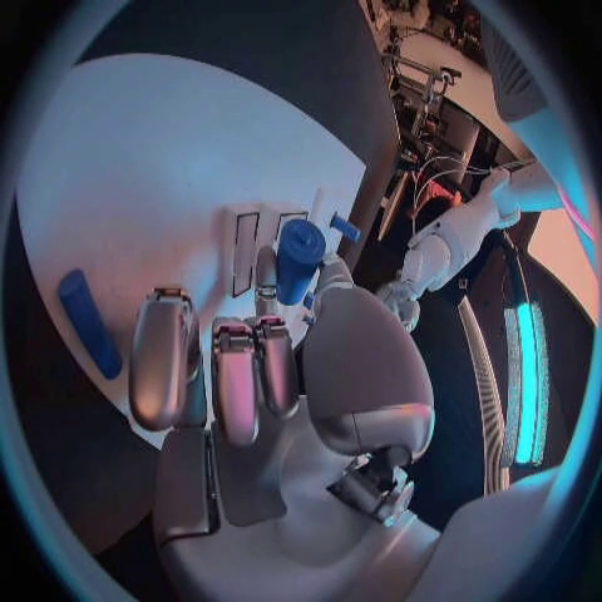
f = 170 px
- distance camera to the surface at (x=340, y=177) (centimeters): 20
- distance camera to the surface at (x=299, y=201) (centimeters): 16
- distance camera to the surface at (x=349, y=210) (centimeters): 28
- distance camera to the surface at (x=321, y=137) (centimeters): 13
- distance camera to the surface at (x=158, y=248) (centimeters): 7
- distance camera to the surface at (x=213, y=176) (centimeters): 8
